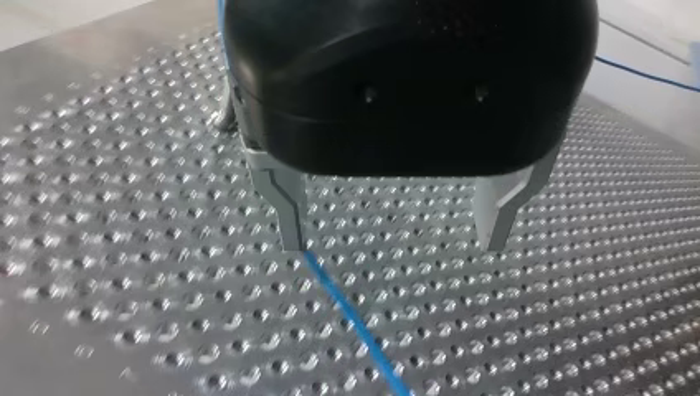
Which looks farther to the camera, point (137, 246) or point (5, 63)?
point (5, 63)

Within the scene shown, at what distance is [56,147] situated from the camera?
269mm

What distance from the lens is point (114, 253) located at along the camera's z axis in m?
0.23

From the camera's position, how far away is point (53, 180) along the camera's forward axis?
25.2cm

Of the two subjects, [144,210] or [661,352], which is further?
[661,352]

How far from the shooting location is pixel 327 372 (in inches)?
9.11

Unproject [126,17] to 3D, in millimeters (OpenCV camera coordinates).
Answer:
(-180, -154, 395)

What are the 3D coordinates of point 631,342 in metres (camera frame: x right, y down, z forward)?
(0.183, 0.085, 0.334)

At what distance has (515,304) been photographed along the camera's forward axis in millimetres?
318

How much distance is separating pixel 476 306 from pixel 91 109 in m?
0.26

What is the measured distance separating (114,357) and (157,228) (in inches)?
2.91

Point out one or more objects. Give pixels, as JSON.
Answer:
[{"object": "cable", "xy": [355, 322]}]

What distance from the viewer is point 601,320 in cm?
33.9

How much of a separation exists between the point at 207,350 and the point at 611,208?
400 millimetres

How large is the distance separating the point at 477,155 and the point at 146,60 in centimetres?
33.7

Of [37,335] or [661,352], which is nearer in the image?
[37,335]

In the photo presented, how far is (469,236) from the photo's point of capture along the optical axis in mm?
352

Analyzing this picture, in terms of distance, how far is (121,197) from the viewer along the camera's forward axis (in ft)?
0.85
